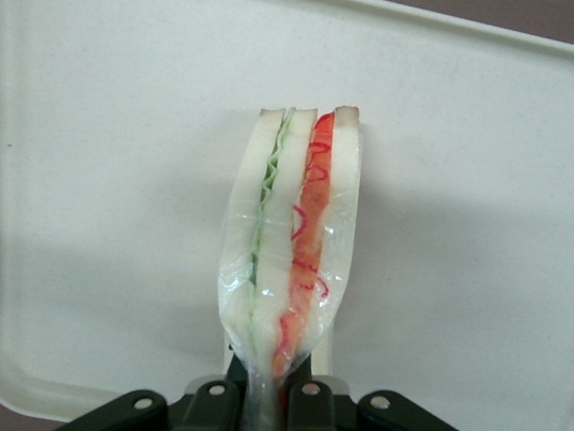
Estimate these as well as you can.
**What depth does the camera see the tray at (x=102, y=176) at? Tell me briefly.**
Close to 23.0 cm.

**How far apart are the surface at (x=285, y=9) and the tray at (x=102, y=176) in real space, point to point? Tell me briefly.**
Roughly 13.1 cm in a straight line.

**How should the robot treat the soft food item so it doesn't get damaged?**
Grip gently, without squeezing.

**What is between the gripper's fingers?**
A wrapped sandwich.

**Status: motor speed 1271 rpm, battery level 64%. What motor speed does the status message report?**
The reported motor speed is 1271 rpm.

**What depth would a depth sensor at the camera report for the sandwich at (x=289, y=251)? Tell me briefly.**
The depth is 13.9 cm.

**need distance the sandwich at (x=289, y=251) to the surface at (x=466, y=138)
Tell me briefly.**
It's about 13.1 cm.

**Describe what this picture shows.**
A black gripper holds the end of a plastic-wrapped sandwich with green and red layers, above a plain white tray.

